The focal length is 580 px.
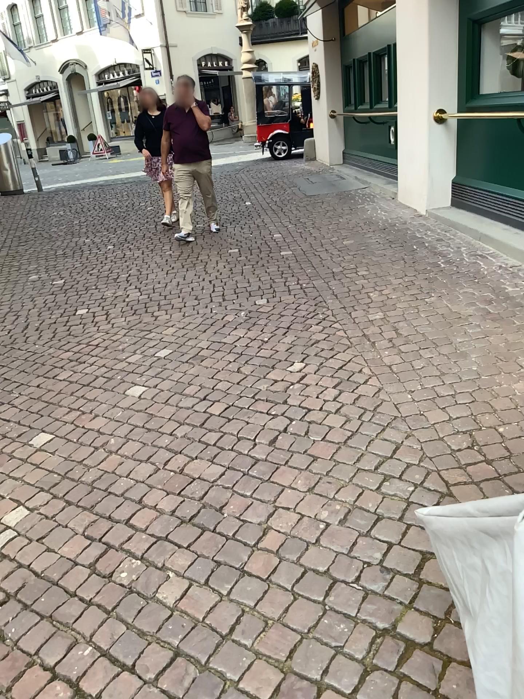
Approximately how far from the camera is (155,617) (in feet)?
5.98

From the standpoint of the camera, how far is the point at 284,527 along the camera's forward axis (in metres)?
2.12

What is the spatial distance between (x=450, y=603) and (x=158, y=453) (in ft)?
4.77

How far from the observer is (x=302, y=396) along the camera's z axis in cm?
298

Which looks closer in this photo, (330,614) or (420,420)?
(330,614)

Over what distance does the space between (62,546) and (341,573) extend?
106 centimetres

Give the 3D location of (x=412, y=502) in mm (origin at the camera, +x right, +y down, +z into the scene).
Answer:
(555, 588, 2129)

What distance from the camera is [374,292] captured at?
4277 mm

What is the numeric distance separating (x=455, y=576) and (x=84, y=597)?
1.37 meters

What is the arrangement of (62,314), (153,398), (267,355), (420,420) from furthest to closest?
(62,314) > (267,355) > (153,398) > (420,420)

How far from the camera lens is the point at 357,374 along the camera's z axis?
312 centimetres

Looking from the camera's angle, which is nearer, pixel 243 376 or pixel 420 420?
pixel 420 420

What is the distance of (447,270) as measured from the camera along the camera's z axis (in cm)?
448

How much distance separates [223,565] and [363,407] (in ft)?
3.68

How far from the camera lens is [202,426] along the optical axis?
9.41 feet

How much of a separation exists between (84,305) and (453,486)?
369 cm

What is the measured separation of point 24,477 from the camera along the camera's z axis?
270cm

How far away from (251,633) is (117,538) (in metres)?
0.71

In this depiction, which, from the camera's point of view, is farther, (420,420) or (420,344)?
(420,344)

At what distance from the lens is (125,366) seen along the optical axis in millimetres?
3686

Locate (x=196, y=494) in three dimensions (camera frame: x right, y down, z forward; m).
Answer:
(-0.26, 0.62, 2.38)

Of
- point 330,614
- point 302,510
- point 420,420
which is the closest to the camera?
point 330,614

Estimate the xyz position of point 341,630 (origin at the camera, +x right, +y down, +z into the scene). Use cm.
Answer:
(23, 83, 167)
